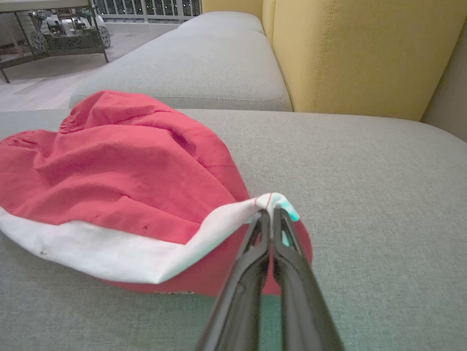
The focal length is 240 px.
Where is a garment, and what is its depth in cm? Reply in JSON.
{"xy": [104, 190], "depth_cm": 15.4}
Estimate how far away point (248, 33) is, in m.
1.216
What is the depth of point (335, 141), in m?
0.334
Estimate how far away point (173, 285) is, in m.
0.136
